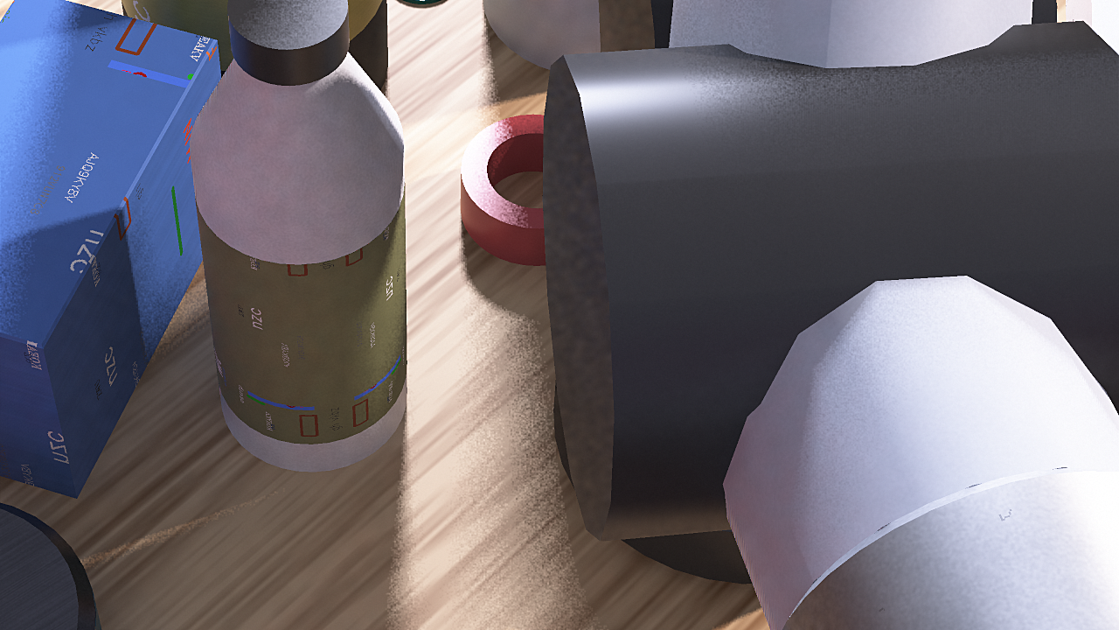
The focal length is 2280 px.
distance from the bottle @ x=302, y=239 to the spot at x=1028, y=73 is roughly 25.5 centimetres
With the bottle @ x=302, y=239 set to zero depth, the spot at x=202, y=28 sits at 11.7 centimetres.
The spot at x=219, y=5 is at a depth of 70.4 centimetres.
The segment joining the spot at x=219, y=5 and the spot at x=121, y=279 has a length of 9.8 centimetres.
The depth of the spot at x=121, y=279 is 66.1 centimetres.
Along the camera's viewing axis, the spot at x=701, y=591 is 66.6 centimetres out.
